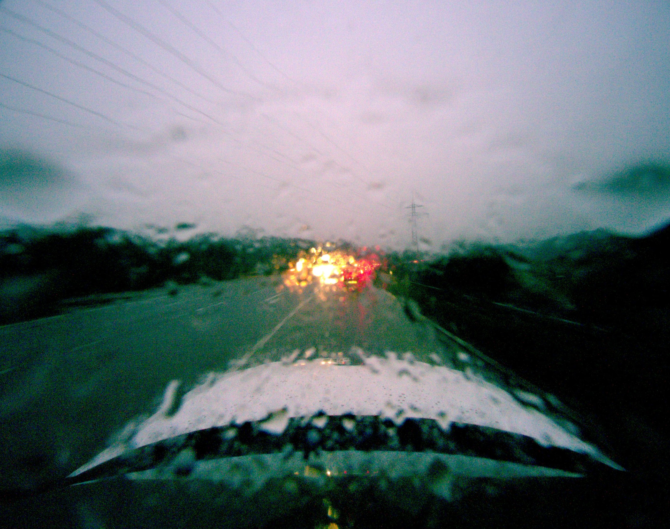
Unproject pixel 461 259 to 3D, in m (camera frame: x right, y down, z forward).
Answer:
(7.38, -0.23, 15.15)

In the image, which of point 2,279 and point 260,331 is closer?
point 260,331

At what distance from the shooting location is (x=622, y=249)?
1009 inches

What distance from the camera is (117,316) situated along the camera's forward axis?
308 inches

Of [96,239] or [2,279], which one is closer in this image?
[2,279]

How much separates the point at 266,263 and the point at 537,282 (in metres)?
31.9

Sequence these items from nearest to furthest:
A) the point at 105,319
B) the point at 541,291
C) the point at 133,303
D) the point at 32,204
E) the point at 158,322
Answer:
the point at 158,322 → the point at 105,319 → the point at 541,291 → the point at 133,303 → the point at 32,204

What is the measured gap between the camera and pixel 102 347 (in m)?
4.75

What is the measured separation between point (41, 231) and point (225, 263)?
1860 cm

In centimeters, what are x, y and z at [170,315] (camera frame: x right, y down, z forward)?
(-526, 161, 779)

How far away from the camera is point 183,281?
22.4m

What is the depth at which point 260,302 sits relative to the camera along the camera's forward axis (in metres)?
10.4

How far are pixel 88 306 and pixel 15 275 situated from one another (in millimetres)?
11871

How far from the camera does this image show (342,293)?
13699mm

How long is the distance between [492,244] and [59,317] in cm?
1879

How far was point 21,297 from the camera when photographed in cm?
1372

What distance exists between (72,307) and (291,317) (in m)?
8.63

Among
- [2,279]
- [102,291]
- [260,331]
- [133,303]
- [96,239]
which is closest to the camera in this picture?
[260,331]

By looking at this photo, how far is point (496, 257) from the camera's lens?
1302 cm

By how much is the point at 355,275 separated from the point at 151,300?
979 centimetres

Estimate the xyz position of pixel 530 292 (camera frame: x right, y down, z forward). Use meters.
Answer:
(7.41, 1.13, 9.75)

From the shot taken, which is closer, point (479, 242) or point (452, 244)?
point (479, 242)

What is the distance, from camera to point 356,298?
13.6 metres
